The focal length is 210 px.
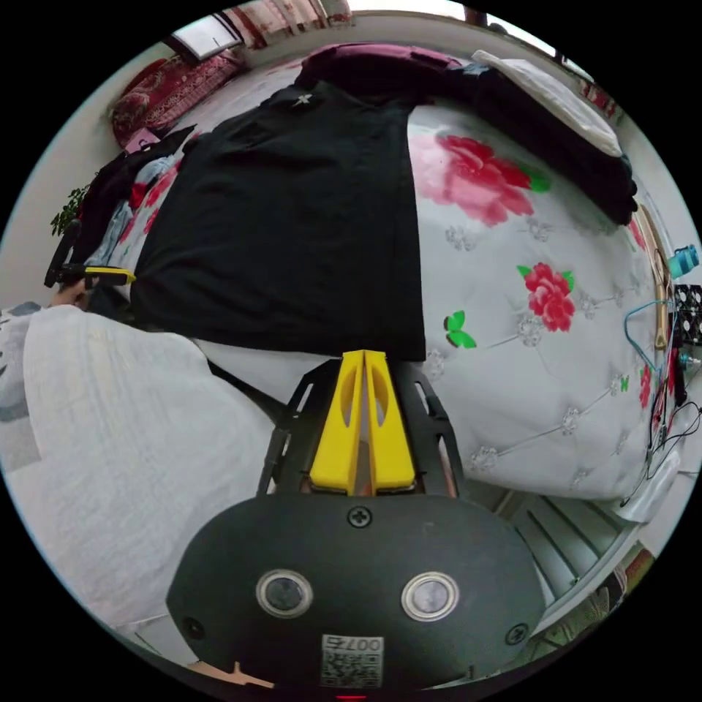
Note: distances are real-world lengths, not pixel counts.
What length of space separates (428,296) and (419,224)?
106 millimetres

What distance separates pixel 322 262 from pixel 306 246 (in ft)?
0.11

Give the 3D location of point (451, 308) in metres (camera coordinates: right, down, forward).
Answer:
(0.121, -0.059, 0.222)

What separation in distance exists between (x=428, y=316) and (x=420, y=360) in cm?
5.2

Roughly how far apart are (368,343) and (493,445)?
0.679 ft

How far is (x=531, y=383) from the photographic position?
19.9 centimetres

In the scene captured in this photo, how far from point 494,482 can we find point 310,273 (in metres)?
0.39

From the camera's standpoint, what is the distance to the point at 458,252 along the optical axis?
0.22 m

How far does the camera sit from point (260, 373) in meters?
0.26

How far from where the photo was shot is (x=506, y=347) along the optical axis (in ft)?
0.68

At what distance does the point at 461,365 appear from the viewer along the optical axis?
0.22 m

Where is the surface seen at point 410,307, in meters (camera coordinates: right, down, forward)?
(0.072, -0.059, 0.230)

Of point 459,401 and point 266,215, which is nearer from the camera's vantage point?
point 459,401

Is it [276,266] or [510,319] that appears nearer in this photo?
[510,319]

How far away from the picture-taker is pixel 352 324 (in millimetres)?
238

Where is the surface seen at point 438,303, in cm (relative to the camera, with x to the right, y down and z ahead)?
(10.6, -6.5, 22.5)

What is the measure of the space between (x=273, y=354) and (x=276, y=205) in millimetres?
234

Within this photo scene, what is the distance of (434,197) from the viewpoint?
22.9 cm

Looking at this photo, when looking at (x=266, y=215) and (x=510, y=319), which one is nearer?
(x=510, y=319)

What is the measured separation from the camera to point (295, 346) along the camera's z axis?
0.814 feet

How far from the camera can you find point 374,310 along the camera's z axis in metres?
0.24
